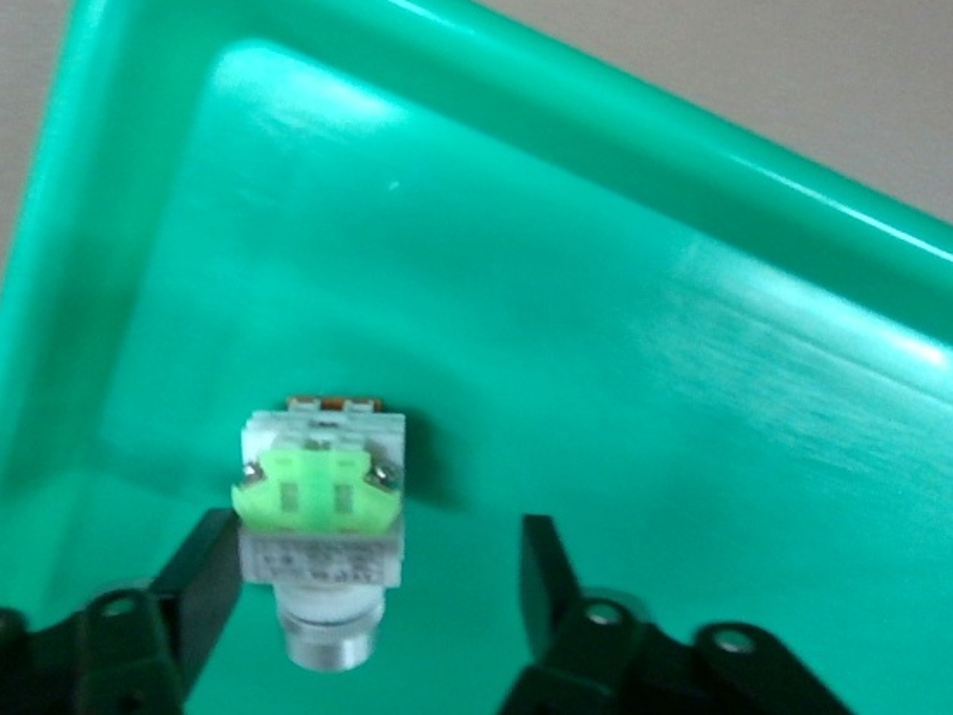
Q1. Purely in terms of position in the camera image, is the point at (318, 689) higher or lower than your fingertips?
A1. lower

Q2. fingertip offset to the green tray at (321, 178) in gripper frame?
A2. left 13mm; up 95mm; forward 0mm

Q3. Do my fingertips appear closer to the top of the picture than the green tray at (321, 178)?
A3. no

